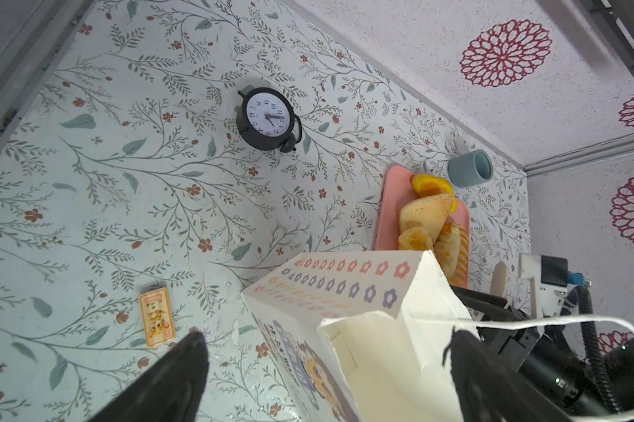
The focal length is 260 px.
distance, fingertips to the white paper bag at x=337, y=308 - 0.111 meters
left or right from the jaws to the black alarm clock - left
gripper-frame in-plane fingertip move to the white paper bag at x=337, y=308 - right 0.005 meters / down 0.074 meters
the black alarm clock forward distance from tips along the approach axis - 0.367 meters
